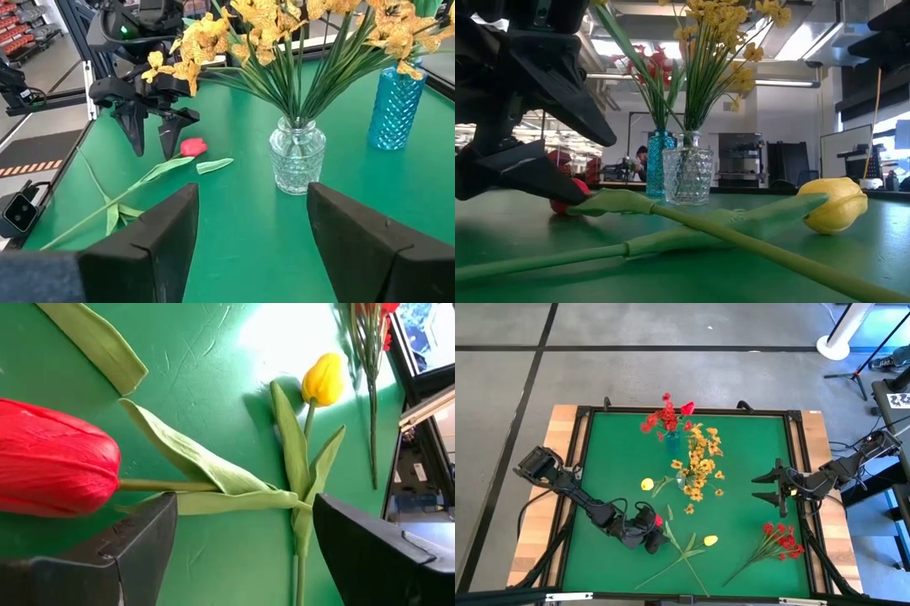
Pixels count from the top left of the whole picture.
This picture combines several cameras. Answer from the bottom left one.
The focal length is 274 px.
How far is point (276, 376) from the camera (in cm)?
21.1
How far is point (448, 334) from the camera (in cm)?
267.7
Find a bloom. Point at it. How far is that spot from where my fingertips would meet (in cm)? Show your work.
Where the fingertips would meet: at (236, 505), depth ≈ 11.0 cm
Bloom: at (28, 468), depth ≈ 7.5 cm
Ahead = object depth - fingertip depth = 7.5 - 11.0 = -3.5 cm
Right of the fingertips ≈ -6.1 cm
Down from the fingertips ≈ -1.6 cm
Distance = sqrt(ahead^2 + right^2 + down^2) = sqrt((-3.5)^2 + (-6.1)^2 + (-1.6)^2) = 7.2 cm
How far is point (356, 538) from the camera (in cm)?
6.8
